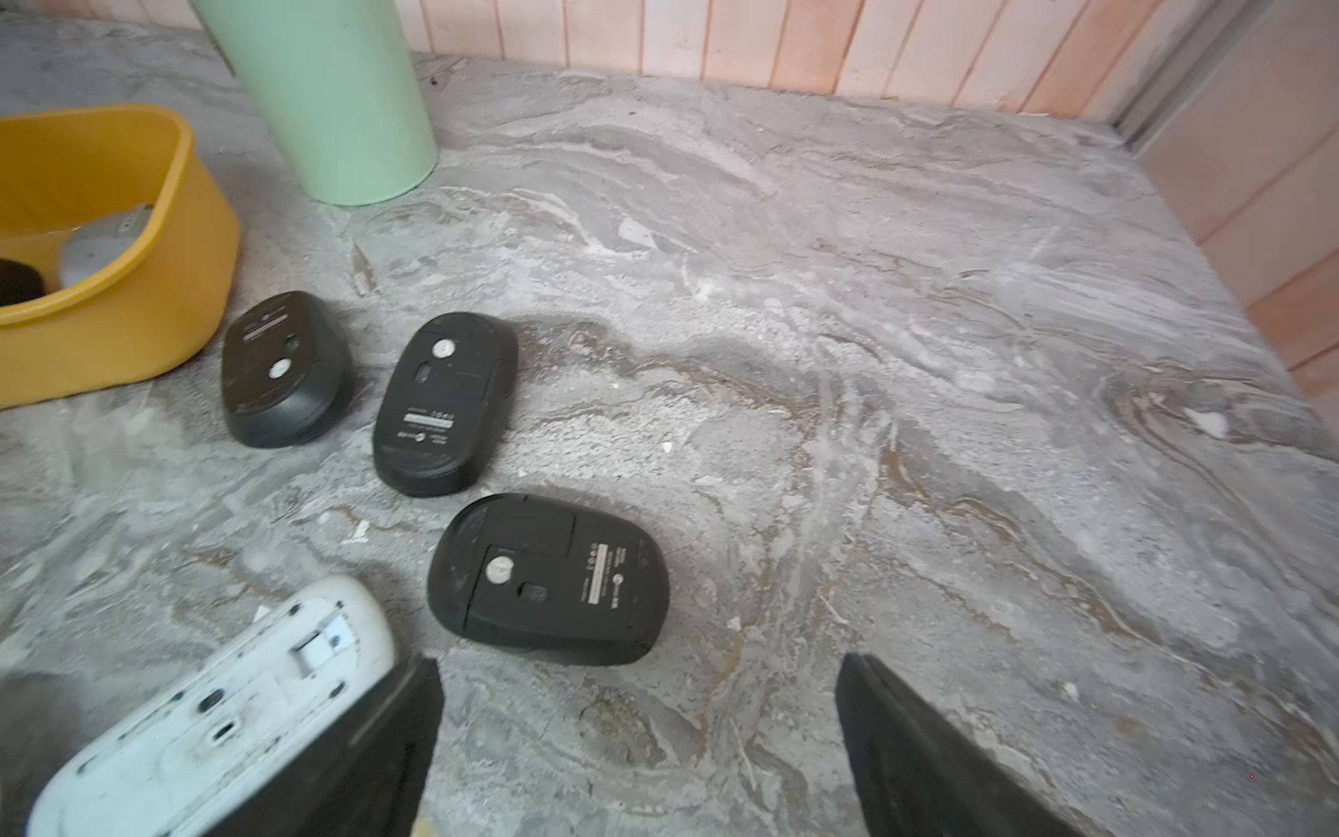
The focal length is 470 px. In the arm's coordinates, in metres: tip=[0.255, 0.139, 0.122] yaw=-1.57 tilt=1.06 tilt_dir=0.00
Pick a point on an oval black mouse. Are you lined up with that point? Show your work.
Oval black mouse: at (286, 347)
Going straight down, the gripper lands at: (643, 715)
Error right in the image ≈ -0.183 m
Error up in the image ≈ 0.146 m
Image right, in the arm's axes = (cos(yaw), sin(yaw)) = (cos(-1.57), sin(-1.57)) = (0.001, -1.000)
Image up, in the arm's axes = (-sin(yaw), cos(yaw)) = (1.000, 0.001)
Move = error right * image right + error up * image up = -0.183 * (0.001, -1.000) + 0.146 * (1.000, 0.001) = (0.146, 0.183) m
New position = tip + move = (0.255, 0.139) + (0.146, 0.183) = (0.401, 0.322) m
Length of the move = sqrt(0.146^2 + 0.183^2) = 0.234 m
Lined up (within 0.02 m)? 0.234 >= 0.02, so no
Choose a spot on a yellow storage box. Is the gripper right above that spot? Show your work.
Yellow storage box: at (91, 164)
Going straight down, the gripper lands at: (643, 715)
Error right in the image ≈ -0.346 m
Error up in the image ≈ 0.266 m
Image right, in the arm's axes = (cos(yaw), sin(yaw)) = (cos(-1.57), sin(-1.57)) = (0.001, -1.000)
Image up, in the arm's axes = (-sin(yaw), cos(yaw)) = (1.000, 0.001)
Move = error right * image right + error up * image up = -0.346 * (0.001, -1.000) + 0.266 * (1.000, 0.001) = (0.266, 0.346) m
New position = tip + move = (0.255, 0.139) + (0.266, 0.346) = (0.521, 0.485) m
Length of the move = sqrt(0.266^2 + 0.346^2) = 0.436 m
Lined up (within 0.02 m)? 0.436 >= 0.02, so no
